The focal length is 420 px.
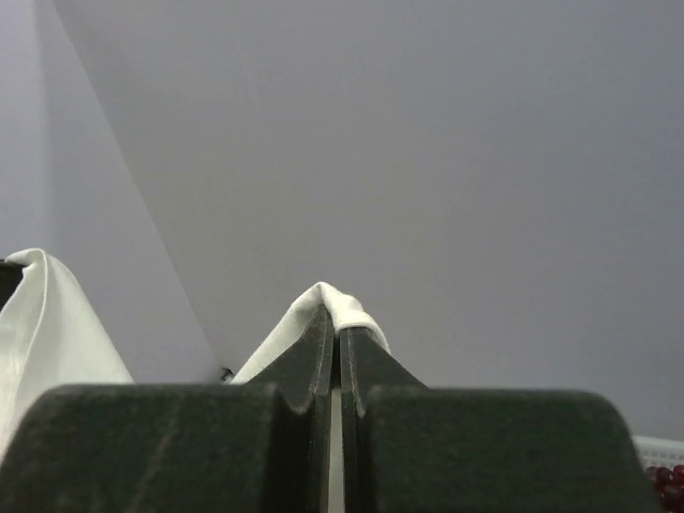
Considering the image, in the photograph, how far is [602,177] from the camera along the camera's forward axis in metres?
0.504

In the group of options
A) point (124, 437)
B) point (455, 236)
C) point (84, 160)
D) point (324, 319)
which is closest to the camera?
point (124, 437)

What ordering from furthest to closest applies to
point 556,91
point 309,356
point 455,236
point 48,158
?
1. point 48,158
2. point 455,236
3. point 556,91
4. point 309,356

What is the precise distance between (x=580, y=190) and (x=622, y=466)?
1.887 feet

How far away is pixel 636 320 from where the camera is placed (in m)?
0.566

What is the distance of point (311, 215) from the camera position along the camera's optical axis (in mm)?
743

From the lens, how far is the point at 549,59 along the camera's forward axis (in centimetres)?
47.3

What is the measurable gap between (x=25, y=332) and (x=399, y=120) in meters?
0.491

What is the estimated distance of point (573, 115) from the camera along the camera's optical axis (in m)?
0.489

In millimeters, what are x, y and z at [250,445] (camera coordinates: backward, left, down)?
(-32, 7, 14)

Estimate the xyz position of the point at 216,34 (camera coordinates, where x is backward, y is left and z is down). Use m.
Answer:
(-0.656, 0.199, -0.357)

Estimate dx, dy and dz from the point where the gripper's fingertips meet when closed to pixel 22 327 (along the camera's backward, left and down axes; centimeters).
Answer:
(-14.5, 22.5, 2.8)

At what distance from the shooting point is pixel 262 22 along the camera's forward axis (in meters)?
0.612

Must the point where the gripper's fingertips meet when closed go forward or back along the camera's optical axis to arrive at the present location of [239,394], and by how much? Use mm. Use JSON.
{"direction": "back", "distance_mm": 115}

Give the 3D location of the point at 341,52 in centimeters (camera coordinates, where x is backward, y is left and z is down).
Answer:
(-58.0, 0.1, -28.9)

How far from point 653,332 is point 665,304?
0.158ft

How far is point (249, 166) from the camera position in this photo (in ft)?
2.478

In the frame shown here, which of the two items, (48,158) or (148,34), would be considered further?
(48,158)

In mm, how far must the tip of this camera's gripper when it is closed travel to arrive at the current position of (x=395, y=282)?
586

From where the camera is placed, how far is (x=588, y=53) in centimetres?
45.4

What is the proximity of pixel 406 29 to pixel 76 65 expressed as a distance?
2.180 feet

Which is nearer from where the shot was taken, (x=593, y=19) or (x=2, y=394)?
(x=2, y=394)

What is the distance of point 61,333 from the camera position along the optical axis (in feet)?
0.980

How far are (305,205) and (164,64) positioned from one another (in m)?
0.350

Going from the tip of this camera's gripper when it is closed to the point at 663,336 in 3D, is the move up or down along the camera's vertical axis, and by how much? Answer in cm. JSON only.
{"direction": "down", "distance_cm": 8.2}

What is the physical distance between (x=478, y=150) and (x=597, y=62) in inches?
6.27
